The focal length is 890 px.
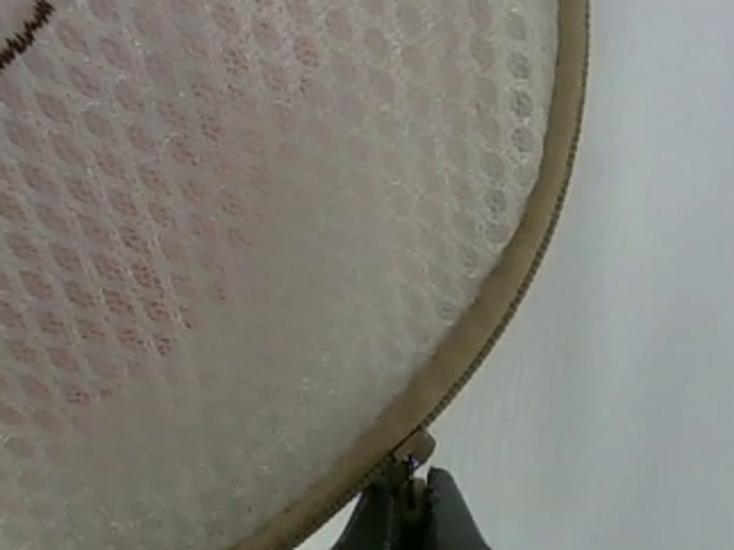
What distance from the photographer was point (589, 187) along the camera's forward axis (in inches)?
9.62

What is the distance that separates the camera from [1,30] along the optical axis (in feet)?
0.31

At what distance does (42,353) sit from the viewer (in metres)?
0.11

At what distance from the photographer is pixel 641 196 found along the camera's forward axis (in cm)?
24.9

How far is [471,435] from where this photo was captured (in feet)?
0.79

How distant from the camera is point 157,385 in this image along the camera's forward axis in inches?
4.47

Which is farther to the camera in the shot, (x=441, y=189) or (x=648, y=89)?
(x=648, y=89)

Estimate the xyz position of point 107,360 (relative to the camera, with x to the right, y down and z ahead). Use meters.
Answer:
(-0.032, 0.011, 0.110)

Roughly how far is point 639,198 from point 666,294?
0.096 feet

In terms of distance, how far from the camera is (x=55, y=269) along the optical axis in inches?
4.13

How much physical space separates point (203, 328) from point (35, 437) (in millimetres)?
25

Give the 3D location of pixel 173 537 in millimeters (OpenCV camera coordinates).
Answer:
(-26, 36, 121)

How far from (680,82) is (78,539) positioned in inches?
8.00

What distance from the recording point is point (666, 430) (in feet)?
0.85

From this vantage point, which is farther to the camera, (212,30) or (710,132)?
(710,132)

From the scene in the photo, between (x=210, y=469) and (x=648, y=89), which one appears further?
(x=648, y=89)

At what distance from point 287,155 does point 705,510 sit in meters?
0.21

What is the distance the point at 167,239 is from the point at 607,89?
169 millimetres

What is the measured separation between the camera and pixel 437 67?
4.32 inches

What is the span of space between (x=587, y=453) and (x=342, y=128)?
0.17 m

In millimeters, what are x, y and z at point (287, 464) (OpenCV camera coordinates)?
(-11, 26, 122)
